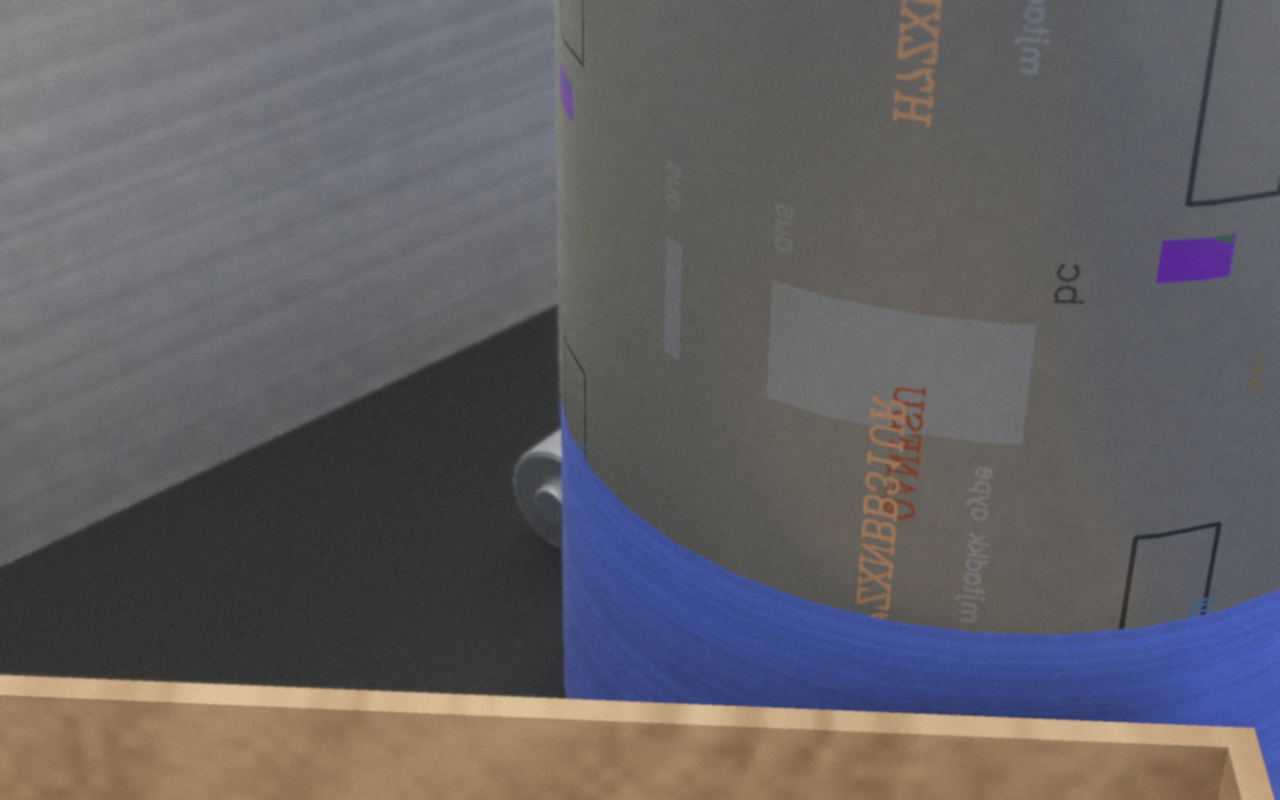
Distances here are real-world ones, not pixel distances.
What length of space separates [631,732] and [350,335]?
121 millimetres

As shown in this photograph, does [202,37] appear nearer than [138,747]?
No

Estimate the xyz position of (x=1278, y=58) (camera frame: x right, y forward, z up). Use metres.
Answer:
(0.050, 0.169, 0.027)

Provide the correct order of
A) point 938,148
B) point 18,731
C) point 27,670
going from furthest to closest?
point 27,670 > point 18,731 > point 938,148

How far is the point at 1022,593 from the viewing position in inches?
7.61

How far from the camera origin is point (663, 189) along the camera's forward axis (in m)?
0.190

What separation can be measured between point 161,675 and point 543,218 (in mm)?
98

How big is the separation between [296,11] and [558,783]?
0.386 ft

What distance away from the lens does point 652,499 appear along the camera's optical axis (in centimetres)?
20.8

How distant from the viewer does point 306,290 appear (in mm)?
290

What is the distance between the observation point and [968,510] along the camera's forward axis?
18.9 cm

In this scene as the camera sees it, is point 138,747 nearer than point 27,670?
Yes

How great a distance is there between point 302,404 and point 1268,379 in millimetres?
150

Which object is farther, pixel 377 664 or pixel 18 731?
pixel 377 664

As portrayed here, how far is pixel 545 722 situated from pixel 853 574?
1.21 inches

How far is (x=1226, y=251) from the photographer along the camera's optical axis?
0.177m

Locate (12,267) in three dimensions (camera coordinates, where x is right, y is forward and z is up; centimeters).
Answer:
(-7.4, 25.5, 1.6)

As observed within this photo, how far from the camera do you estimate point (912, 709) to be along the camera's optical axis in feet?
0.663

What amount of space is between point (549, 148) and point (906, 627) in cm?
13.6

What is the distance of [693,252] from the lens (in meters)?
0.190

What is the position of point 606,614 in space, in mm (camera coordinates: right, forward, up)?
(-3, 224, -22)

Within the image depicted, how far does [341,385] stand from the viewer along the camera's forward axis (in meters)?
0.302

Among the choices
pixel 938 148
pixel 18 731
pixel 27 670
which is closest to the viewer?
pixel 938 148
